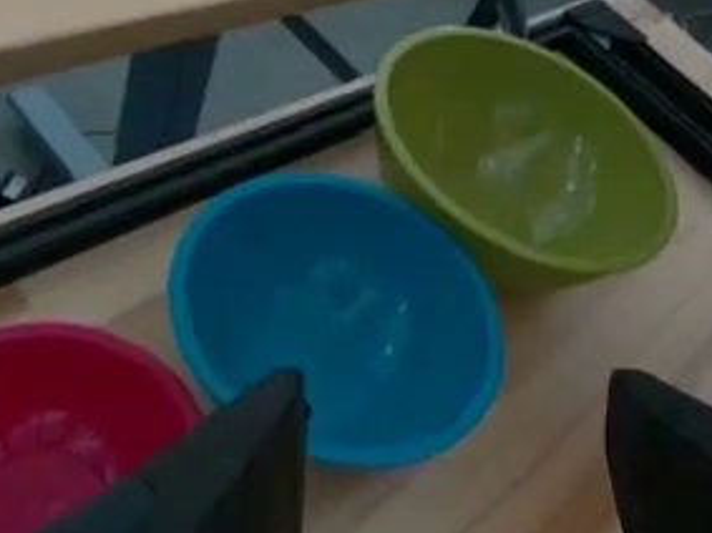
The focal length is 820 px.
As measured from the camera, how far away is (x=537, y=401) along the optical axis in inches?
18.14

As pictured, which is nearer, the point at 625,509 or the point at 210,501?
the point at 210,501

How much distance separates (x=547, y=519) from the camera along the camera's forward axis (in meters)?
0.413

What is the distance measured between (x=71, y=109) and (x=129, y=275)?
1249mm

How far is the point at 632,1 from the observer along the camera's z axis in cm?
81.9

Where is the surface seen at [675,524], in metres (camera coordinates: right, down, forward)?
(0.034, 0.027, 0.085)

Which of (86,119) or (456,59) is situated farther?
(86,119)

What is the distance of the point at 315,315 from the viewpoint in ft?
1.395

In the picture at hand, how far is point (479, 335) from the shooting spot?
0.393 m

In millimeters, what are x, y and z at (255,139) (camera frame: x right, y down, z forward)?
(-61, -78, 505)

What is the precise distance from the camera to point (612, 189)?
51.2cm

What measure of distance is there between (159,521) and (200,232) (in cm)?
31.2

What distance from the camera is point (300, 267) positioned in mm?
423

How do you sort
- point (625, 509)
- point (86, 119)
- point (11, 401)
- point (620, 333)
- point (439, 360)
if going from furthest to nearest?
point (86, 119) > point (620, 333) > point (439, 360) > point (11, 401) > point (625, 509)

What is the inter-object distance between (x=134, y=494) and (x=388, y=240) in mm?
357

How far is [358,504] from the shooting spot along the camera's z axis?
1.264 feet

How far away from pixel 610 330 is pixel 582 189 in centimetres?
9.3

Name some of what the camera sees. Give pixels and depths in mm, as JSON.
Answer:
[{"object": "pink bowl", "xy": [21, 451], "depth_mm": 336}]
